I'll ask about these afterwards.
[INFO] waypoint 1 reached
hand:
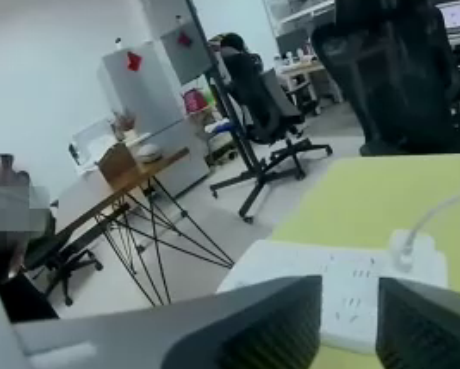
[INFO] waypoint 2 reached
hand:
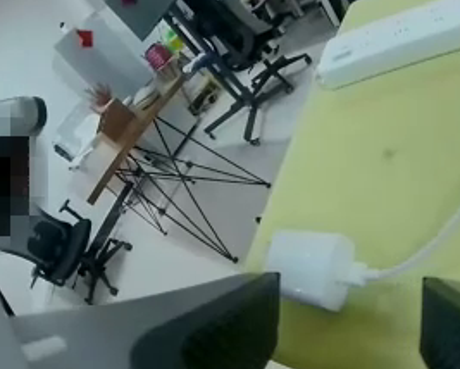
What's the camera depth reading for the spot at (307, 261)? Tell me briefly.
I'd say 0.15m.

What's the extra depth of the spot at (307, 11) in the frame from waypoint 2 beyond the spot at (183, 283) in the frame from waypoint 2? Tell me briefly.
1.50m.

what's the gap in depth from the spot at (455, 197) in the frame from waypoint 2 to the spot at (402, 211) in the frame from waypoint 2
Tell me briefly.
Estimated 0.03m.

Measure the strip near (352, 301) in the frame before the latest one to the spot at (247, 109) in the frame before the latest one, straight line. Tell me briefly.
Straight line: 1.93m.

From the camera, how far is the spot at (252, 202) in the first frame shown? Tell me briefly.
Close to 1.90m.

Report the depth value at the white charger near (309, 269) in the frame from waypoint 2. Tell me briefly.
I'd say 0.15m.

